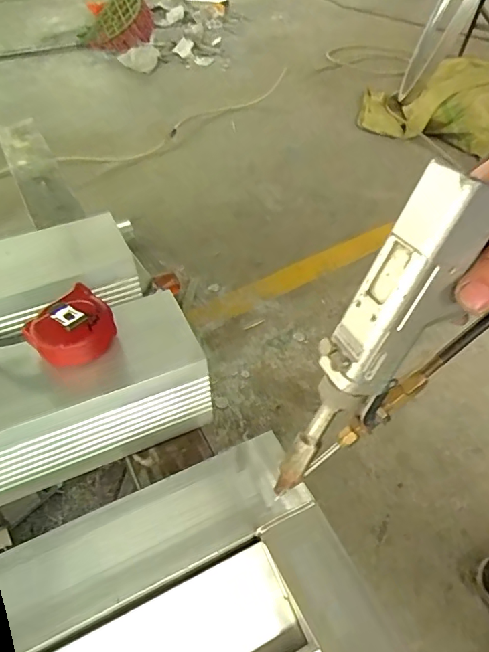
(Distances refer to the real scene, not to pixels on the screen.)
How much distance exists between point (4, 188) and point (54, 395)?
1.416 meters

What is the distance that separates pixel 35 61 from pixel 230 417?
2333 mm

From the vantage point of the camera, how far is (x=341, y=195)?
1.616m

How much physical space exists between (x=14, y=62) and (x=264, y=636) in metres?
2.790

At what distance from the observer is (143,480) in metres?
0.449

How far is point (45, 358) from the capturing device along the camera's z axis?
1.322 feet

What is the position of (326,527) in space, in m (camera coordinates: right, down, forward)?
(0.060, 0.149, 0.352)

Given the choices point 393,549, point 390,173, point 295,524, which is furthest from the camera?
point 390,173

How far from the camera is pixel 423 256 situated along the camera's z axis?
9.55 inches

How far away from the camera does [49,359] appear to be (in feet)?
1.304

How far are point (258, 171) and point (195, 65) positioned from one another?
1186 millimetres

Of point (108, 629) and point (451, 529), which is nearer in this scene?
point (108, 629)

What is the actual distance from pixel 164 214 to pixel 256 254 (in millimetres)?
355

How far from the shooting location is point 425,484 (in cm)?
90.0

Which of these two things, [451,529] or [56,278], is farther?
[451,529]

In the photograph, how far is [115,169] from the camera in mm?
1742

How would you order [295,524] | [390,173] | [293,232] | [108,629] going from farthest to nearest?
[390,173]
[293,232]
[295,524]
[108,629]

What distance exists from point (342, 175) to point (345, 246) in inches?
16.56

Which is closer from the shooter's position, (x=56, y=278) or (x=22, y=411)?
(x=22, y=411)

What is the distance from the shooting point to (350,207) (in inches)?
62.55

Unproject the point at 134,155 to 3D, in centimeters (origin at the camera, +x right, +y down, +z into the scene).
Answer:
(-41.8, -65.0, 182.7)

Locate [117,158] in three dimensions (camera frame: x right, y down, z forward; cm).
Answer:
(-47.3, -62.3, 178.7)

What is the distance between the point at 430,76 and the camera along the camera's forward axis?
1865 millimetres
